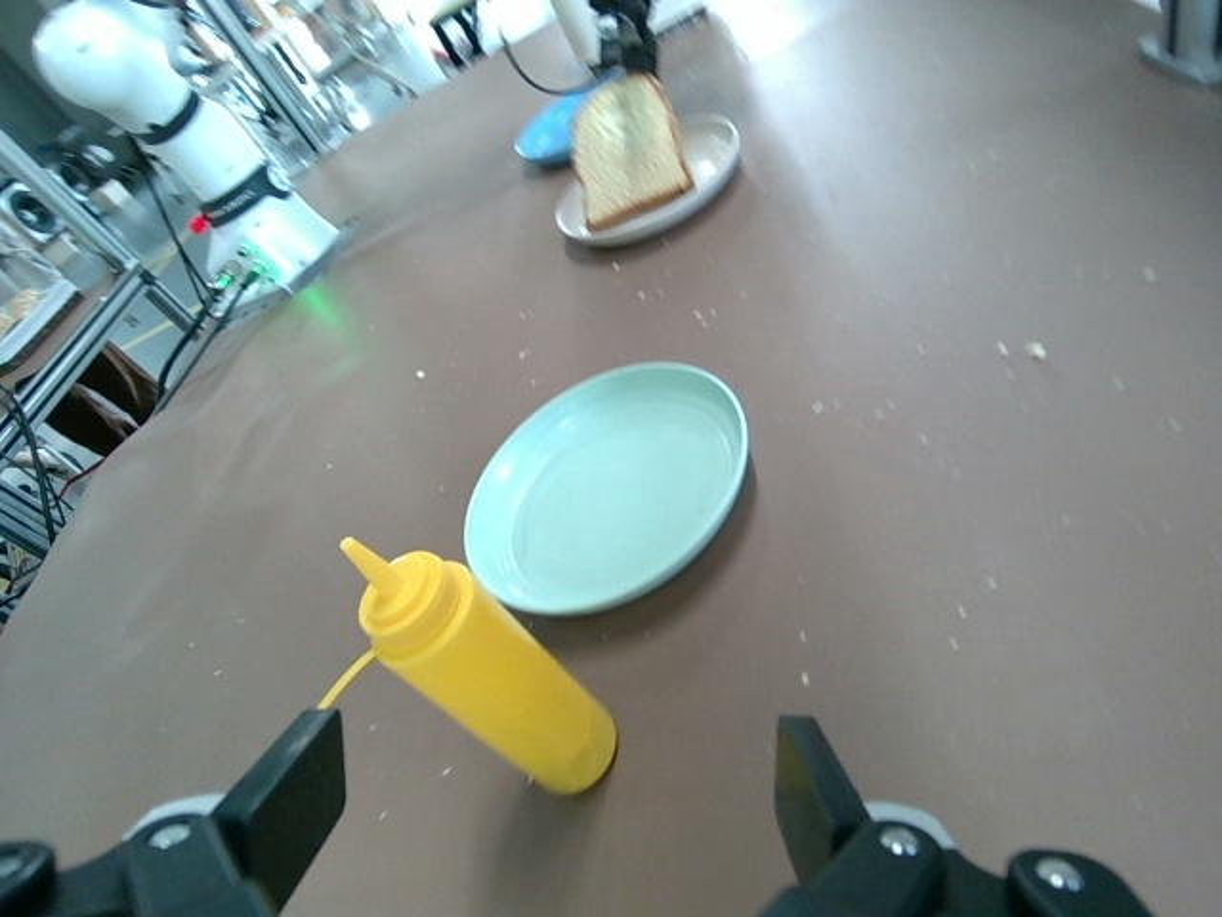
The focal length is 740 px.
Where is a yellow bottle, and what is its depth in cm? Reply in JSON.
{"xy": [434, 625], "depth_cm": 27.1}
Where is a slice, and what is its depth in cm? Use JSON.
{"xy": [631, 163], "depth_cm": 72.8}
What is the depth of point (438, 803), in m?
0.392
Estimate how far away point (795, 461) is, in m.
0.437
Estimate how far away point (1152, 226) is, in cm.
43.2
